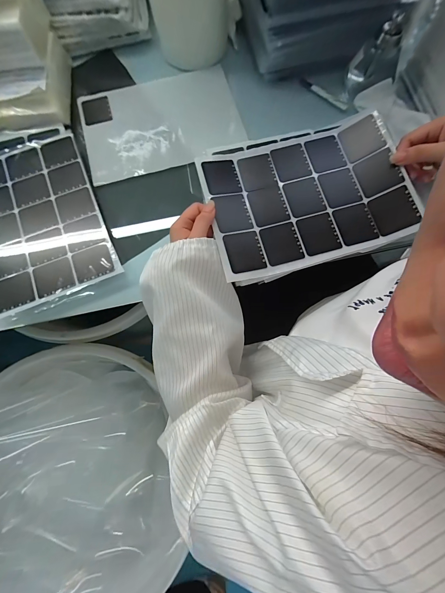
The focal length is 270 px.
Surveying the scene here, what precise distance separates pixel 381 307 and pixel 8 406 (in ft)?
2.32

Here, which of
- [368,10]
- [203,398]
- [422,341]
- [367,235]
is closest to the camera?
[422,341]

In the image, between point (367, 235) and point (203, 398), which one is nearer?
point (203, 398)

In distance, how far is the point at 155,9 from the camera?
0.69m

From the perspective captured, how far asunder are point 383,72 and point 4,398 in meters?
0.93

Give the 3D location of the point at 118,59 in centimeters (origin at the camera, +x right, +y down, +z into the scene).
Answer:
(-20.4, -46.5, 52.9)

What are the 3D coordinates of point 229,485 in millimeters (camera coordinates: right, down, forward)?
(6, 155, 222)

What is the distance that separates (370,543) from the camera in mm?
130

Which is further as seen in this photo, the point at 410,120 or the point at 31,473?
the point at 31,473

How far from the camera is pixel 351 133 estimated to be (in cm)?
39.0

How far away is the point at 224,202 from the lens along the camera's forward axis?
0.37 m

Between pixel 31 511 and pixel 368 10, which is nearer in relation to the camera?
pixel 368 10

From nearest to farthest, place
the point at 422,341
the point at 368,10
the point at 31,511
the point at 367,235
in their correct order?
the point at 422,341 < the point at 367,235 < the point at 368,10 < the point at 31,511

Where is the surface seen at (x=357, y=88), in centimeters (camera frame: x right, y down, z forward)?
(23.6, -36.3, 47.0)

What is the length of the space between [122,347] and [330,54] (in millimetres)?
676

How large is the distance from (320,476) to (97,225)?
0.43 metres

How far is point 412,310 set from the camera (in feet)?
0.30

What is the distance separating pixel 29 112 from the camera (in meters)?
0.44

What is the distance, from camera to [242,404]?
33.8 cm

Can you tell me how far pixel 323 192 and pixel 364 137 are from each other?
9.5 centimetres

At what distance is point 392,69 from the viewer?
0.44 meters

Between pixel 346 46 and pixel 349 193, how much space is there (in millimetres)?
277

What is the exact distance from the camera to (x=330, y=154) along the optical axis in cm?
39.6
